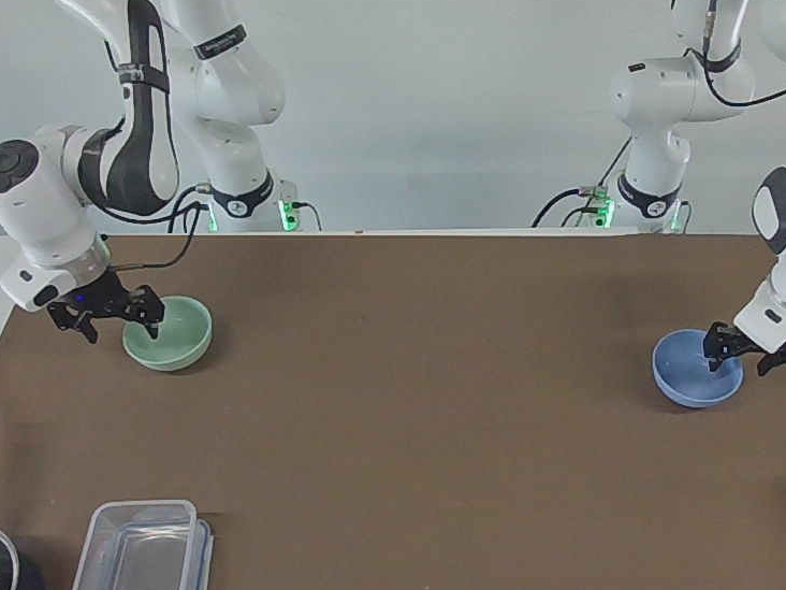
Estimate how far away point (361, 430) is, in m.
1.00
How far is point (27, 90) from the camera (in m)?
1.63
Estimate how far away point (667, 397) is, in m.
1.03
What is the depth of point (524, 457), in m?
0.98
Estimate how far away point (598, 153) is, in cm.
186.3
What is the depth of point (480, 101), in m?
1.71
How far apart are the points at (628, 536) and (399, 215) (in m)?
1.37
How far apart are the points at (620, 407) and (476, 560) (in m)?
0.34
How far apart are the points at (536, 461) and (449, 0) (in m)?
1.11
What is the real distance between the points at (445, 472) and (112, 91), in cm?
64.8
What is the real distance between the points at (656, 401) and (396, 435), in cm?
41.2
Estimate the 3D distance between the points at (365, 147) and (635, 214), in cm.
82.9
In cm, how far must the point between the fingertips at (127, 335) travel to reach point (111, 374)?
7.1
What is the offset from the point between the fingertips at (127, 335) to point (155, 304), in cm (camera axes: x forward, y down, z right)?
-6.6, -4.3, 7.3
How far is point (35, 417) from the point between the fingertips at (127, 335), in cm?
17.8
